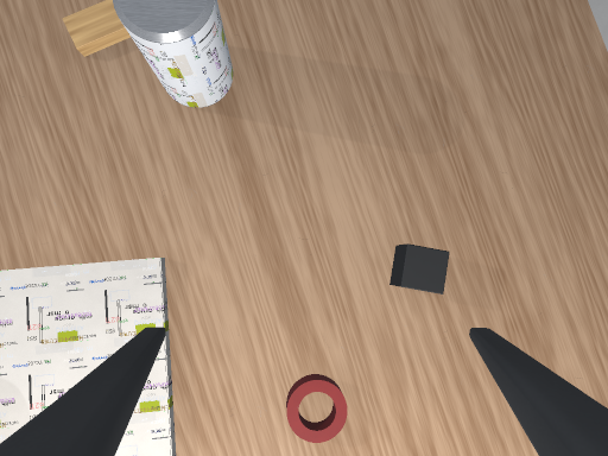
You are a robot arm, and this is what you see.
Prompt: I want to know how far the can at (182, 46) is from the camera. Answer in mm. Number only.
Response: 279

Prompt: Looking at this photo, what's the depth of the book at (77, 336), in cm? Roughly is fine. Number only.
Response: 35

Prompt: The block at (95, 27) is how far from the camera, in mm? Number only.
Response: 372

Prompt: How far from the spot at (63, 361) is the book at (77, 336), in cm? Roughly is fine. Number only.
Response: 2

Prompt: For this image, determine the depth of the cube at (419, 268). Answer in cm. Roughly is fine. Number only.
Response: 35

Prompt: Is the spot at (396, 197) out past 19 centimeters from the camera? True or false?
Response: true

